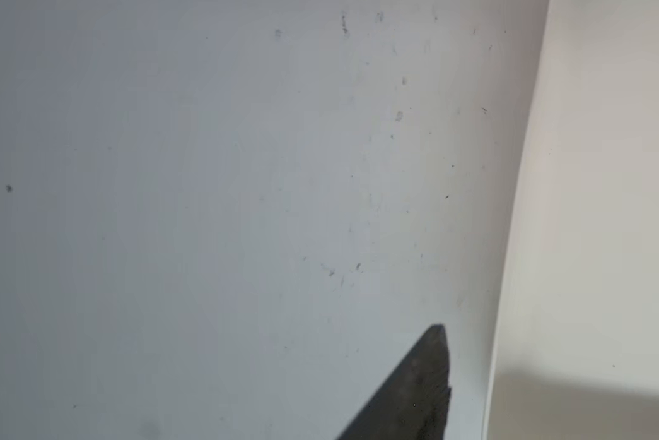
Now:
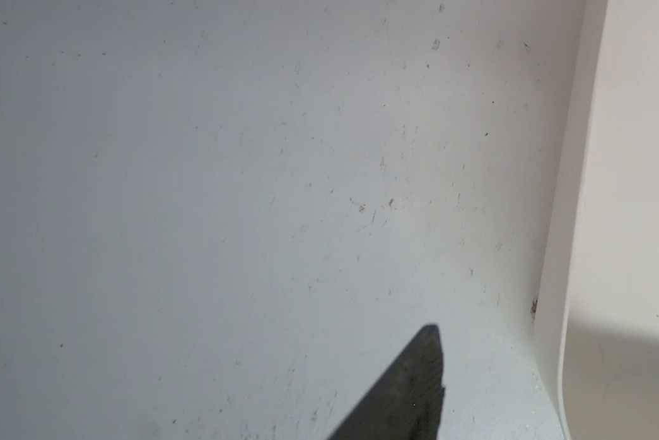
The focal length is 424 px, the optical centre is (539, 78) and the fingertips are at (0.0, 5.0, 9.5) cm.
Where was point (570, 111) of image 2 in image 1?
[524, 171]
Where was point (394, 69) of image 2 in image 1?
[360, 142]
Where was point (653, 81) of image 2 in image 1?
[606, 137]
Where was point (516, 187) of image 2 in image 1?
[474, 245]
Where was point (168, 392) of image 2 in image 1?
out of view
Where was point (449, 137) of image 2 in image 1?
[412, 202]
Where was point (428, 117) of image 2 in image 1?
[392, 184]
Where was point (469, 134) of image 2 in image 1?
[430, 198]
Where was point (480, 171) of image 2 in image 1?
[441, 232]
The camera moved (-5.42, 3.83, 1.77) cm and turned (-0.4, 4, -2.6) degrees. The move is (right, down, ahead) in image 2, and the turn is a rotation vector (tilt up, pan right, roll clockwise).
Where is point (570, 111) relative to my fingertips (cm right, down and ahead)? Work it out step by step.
Match in image 1: (524, 171)
Lens distortion: small
Corrected for the turn = (524, 171) rotated by (0.4, -4, 2.6) degrees = (490, 167)
Disparity in x = 490 - 570 = -80 px
Pixels from centre = 490 - 539 = -49 px
Depth = (focal length * move right - pixels from centre * move ahead) / disparity = (424 * (-5.42) - (-49) * 1.77) / (-80) = (-2298.08 - (-86.73)) / (-80) = -2211.35 / (-80) = 27.6 cm
Right of the camera = (x - centre x) * depth / focal length = (570 - 539) * 27.6 / 424 = 2.0 cm
Down from the camera = (y - centre y) * depth / focal length = (111 - 78) * 27.6 / 424 = 2.1 cm
Offset = (right, down, depth) - fingertips = (2.0, 2.1, 27.6) - (0.0, 5.0, 9.5) = (2.0, -2.9, 18.1) cm
Between the fingers? no
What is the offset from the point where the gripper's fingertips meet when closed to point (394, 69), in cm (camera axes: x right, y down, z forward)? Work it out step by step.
Match in image 1: (360, 142)
Lens distortion: small
Corrected for the turn = (360, 142) rotated by (0.4, -4, 2.6) degrees = (321, 132)
Disparity in x = 321 - 394 = -73 px
Pixels from centre = 321 - 539 = -218 px
Depth = (focal length * move right - pixels from centre * move ahead) / disparity = (424 * (-5.42) - (-218) * 1.77) / (-73) = (-2298.08 - (-385.86)) / (-73) = -1912.22 / (-73) = 26.2 cm
Right of the camera = (x - centre x) * depth / focal length = (394 - 539) * 26.2 / 424 = -9.0 cm
Down from the camera = (y - centre y) * depth / focal length = (69 - 78) * 26.2 / 424 = -0.6 cm
Offset = (right, down, depth) - fingertips = (-9.0, -0.6, 26.2) - (0.0, 5.0, 9.5) = (-9.0, -5.6, 16.7) cm
Between the fingers? no
